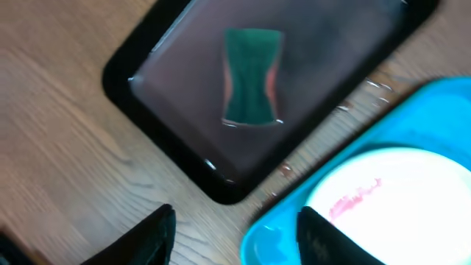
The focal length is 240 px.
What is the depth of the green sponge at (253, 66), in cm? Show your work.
Actual size ≈ 8.9 cm
Opposite edges: (253, 29), (253, 124)
Apparent size = 124 − 29 = 95 px
Distance from the camera = focal length × actual size / apparent size = 240 × 8.9 / 95 = 22.5 cm
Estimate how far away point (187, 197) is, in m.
0.279
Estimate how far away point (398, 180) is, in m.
0.243
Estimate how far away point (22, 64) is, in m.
0.281
